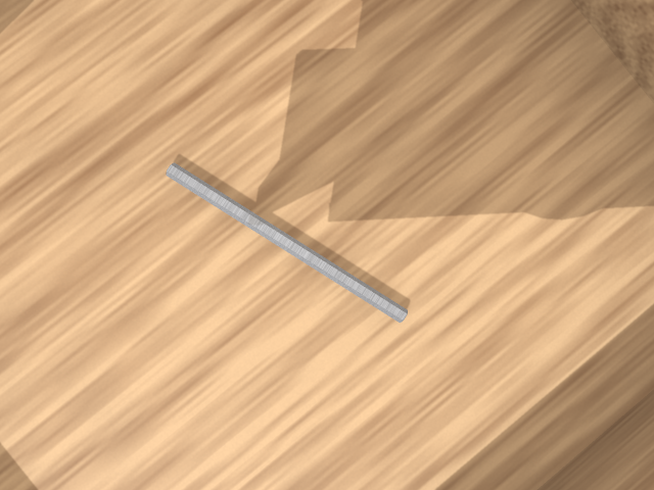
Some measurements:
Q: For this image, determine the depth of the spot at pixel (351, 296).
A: 0.177 meters
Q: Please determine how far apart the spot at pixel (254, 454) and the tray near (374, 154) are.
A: 0.097 meters
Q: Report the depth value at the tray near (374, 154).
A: 0.179 meters
